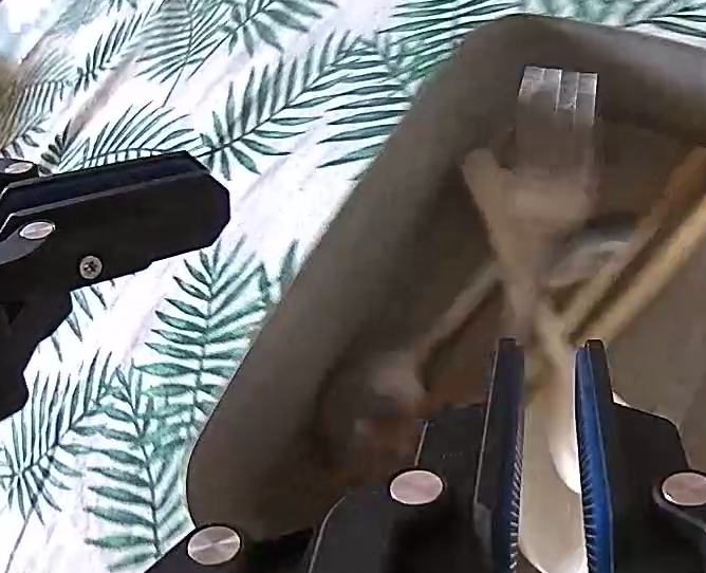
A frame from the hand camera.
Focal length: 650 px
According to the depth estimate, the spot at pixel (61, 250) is 5 in from the camera.
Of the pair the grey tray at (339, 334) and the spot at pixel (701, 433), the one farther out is the grey tray at (339, 334).
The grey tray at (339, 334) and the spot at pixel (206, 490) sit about 3 in from each other.
